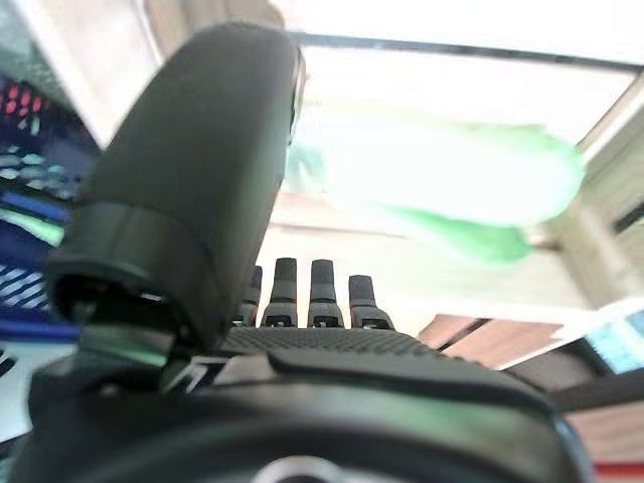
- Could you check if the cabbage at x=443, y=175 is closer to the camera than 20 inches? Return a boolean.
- True
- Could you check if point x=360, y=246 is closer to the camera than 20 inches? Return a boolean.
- True
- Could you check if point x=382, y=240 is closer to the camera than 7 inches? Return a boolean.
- False
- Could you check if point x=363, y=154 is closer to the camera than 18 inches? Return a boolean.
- True
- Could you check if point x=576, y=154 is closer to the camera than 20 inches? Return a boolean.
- True
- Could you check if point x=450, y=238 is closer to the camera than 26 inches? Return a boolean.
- True
